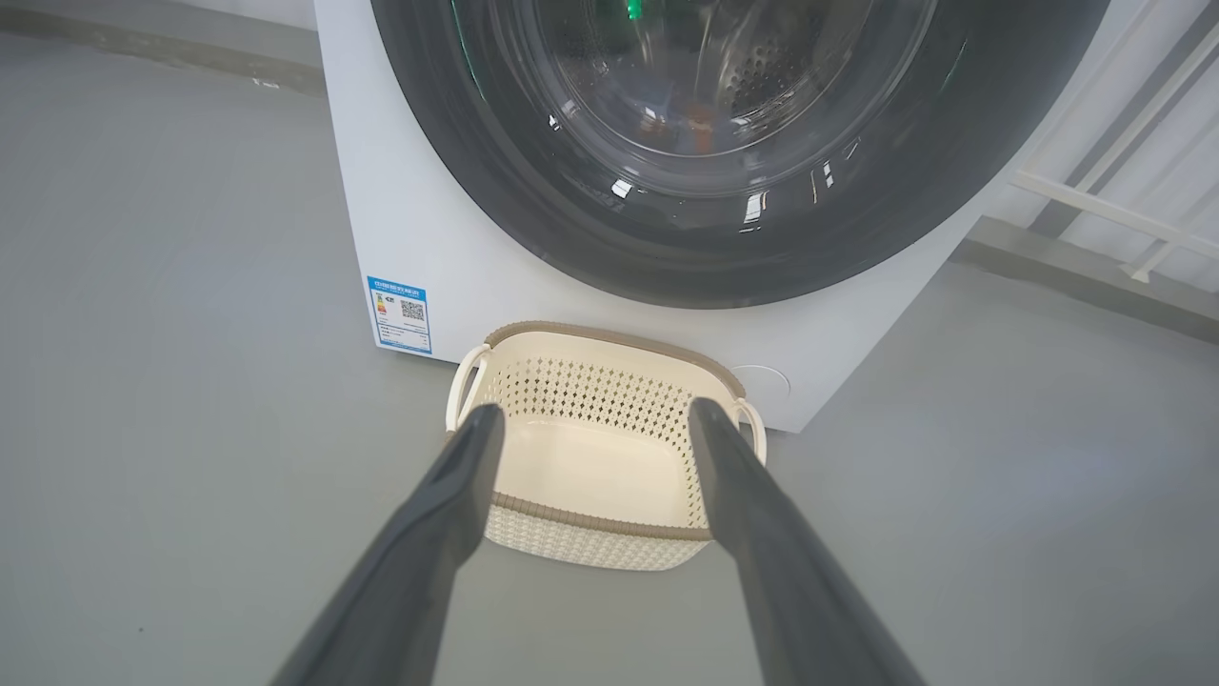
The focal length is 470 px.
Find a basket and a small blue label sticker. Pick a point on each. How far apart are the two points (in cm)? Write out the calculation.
Basket: pixel (594, 389), depth ≈ 54.7 cm
Small blue label sticker: pixel (400, 301), depth ≈ 51.0 cm
Offset across the image ≈ 23.4 cm
Depth offset = 54.7 - 51.0 = 3.7 cm
Total distance = sqrt(offset across the image^2 + depth offset^2) = sqrt(23.4^2 + 3.7^2) = 23.7 cm
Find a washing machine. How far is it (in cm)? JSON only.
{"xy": [696, 174], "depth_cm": 39.5}
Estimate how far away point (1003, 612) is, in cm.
49.8
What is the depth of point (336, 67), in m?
0.36
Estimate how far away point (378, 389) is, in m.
0.54
